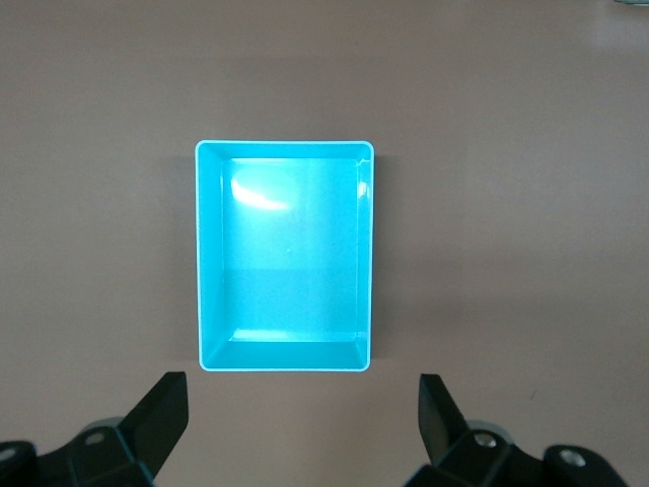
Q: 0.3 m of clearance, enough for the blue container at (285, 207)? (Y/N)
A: Y.
